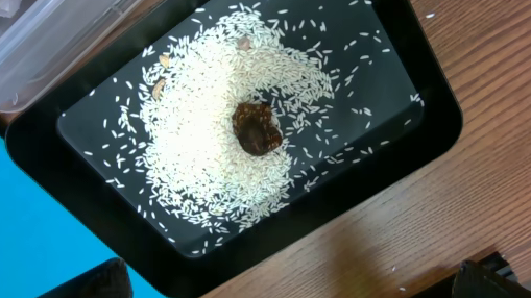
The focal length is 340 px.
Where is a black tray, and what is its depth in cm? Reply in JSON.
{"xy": [183, 274], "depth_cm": 30.0}
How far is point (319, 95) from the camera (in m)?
0.263
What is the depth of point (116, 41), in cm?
21.3
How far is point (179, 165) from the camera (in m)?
0.277
